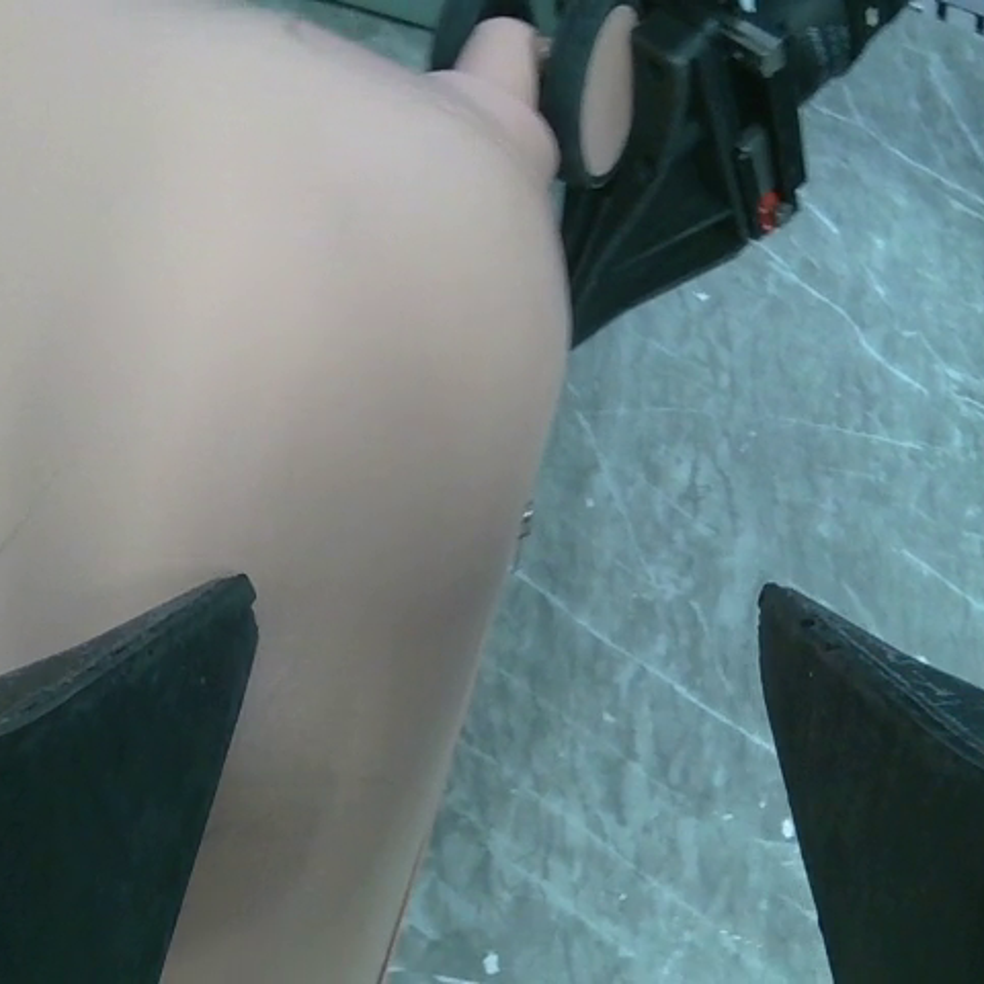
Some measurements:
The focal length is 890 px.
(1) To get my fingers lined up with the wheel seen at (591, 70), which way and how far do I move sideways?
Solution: My estimate is 0.8 inches to the right.
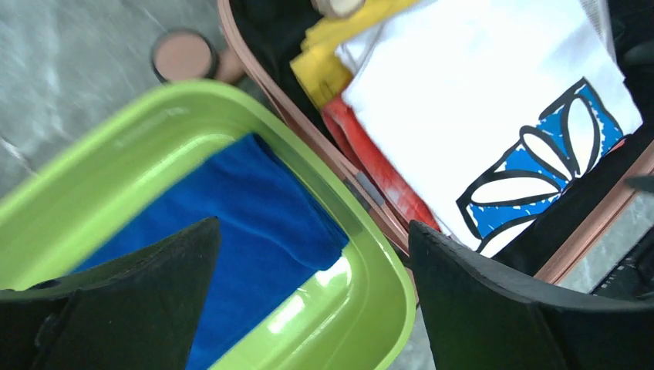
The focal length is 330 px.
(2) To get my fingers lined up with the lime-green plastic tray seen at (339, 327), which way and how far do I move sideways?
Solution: My estimate is 0.8 inches to the right.
